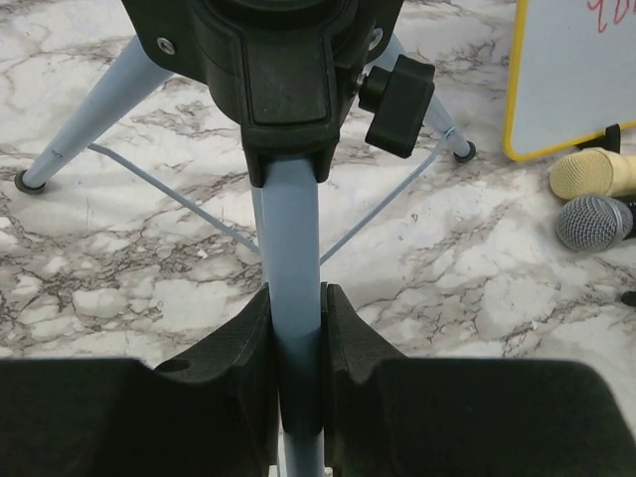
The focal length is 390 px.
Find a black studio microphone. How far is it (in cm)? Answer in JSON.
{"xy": [594, 221], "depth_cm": 31.3}
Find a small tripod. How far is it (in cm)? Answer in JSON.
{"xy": [285, 67], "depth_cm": 8.9}
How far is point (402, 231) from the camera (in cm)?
34.2
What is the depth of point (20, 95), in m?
0.356
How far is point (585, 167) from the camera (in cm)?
33.6
